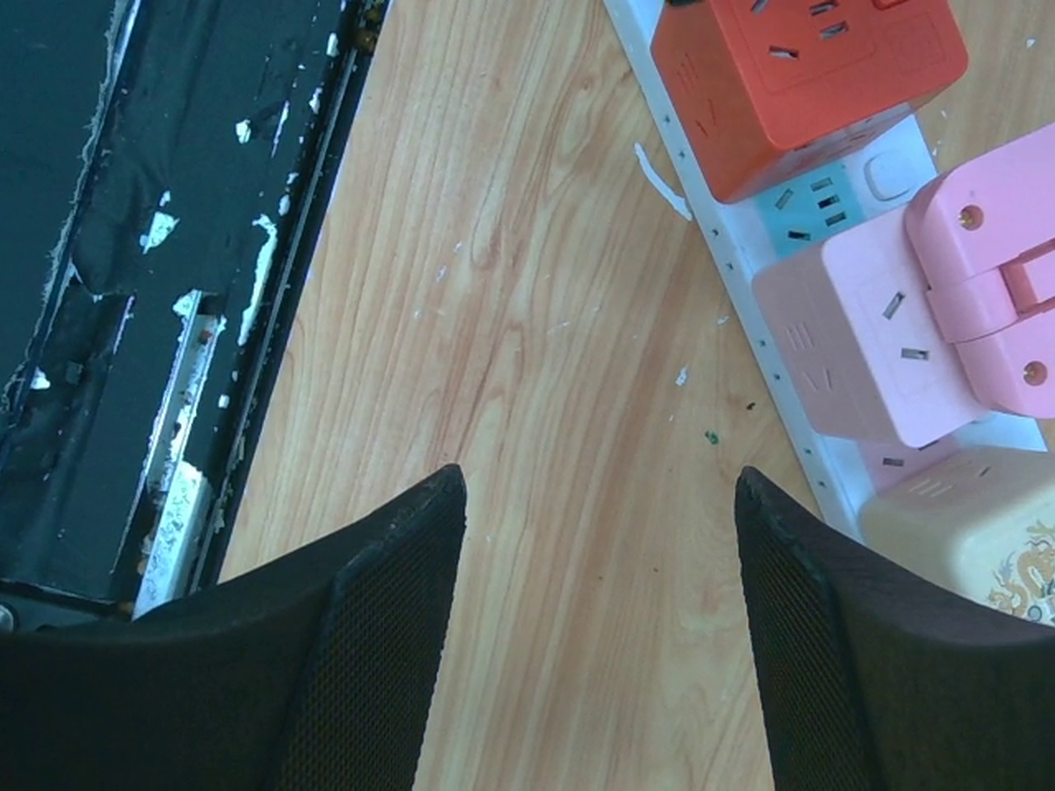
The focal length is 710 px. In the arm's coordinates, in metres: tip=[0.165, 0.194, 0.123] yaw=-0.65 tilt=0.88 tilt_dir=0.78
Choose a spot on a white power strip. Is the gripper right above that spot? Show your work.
White power strip: pixel (839, 462)
Going straight down, the gripper lands at: (557, 445)
Error right in the image ≈ 0.090 m
Error up in the image ≈ -0.003 m
Image right, in the arm's axes = (cos(yaw), sin(yaw)) = (cos(-0.65), sin(-0.65)) = (0.796, -0.605)
Image up, in the arm's axes = (-sin(yaw), cos(yaw)) = (0.605, 0.796)
Move = error right × image right + error up × image up = 0.090 × (0.796, -0.605) + (-0.003) × (0.605, 0.796) = (0.070, -0.057) m
Target = tip + move = (0.165, 0.194) + (0.070, -0.057) = (0.235, 0.137) m
Distance to move = √(0.070² + (-0.057)²) = 0.090 m
Lined up (within 0.02 m)? 0.090 ≥ 0.02, so no
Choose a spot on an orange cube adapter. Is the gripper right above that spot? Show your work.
Orange cube adapter: pixel (795, 74)
Going straight down, the gripper lands at: (557, 445)
Error right in the image ≈ 0.051 m
Error up in the image ≈ 0.098 m
Image right, in the arm's axes = (cos(yaw), sin(yaw)) = (cos(-0.65), sin(-0.65)) = (0.796, -0.605)
Image up, in the arm's axes = (-sin(yaw), cos(yaw)) = (0.605, 0.796)
Move = error right × image right + error up × image up = 0.051 × (0.796, -0.605) + 0.098 × (0.605, 0.796) = (0.100, 0.047) m
Target = tip + move = (0.165, 0.194) + (0.100, 0.047) = (0.265, 0.241) m
Distance to move = √(0.100² + 0.047²) = 0.110 m
Lined up (within 0.02 m)? 0.110 ≥ 0.02, so no
